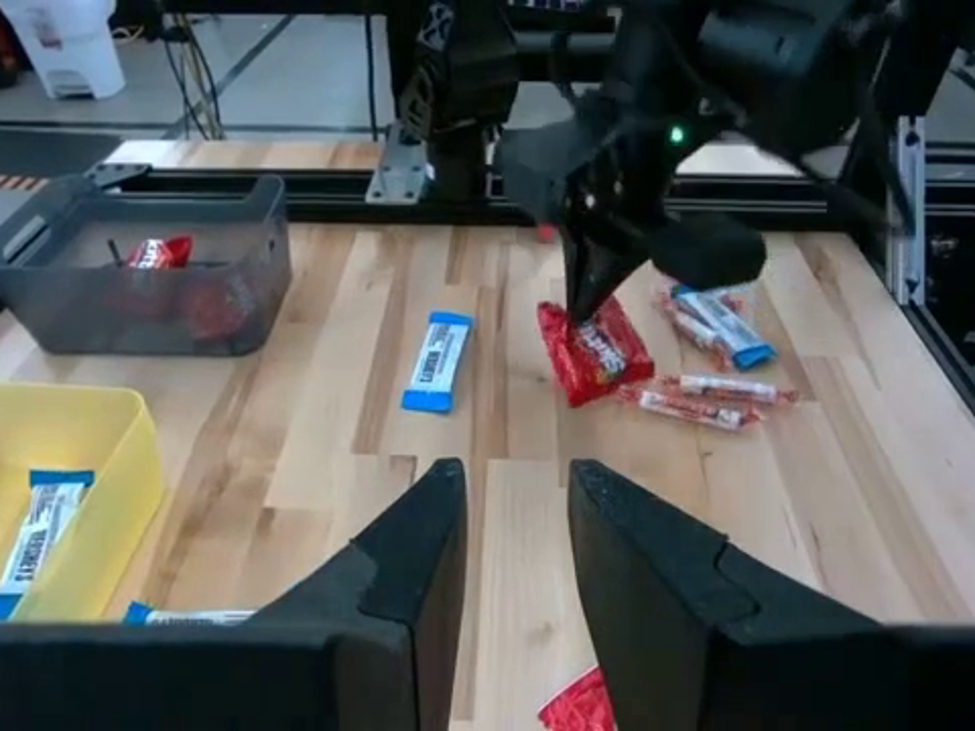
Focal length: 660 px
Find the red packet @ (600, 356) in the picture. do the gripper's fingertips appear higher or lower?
In the picture, the gripper's fingertips appear lower than the red packet @ (600, 356).
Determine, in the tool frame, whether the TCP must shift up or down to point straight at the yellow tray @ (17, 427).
Move down.
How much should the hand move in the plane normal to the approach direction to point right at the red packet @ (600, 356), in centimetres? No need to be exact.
The gripper should go 8 centimetres right and 8 centimetres down.
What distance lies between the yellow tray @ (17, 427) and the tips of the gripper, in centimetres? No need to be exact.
39 centimetres away.
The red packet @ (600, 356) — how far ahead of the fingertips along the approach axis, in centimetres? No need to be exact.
32 centimetres in the pointing direction.
